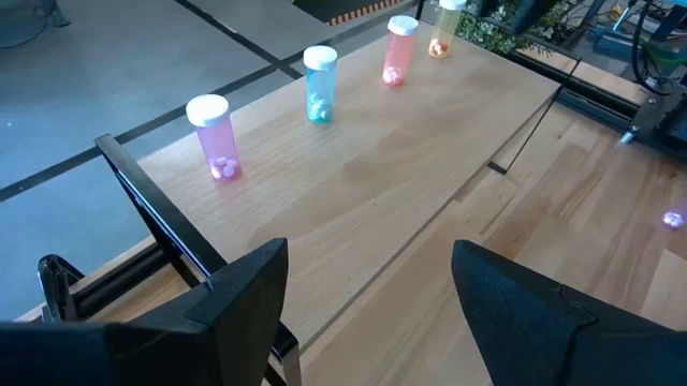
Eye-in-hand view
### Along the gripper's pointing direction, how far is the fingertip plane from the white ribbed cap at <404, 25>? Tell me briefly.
The white ribbed cap at <404, 25>: 259 mm.

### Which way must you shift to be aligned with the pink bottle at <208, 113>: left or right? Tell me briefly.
left

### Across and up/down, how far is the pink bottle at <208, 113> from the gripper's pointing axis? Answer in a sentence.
Move 98 mm left and 30 mm up.

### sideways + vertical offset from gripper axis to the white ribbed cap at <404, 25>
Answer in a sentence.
Go 43 mm right and 95 mm up.

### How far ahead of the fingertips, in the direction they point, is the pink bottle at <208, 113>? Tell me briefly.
128 mm in the pointing direction.

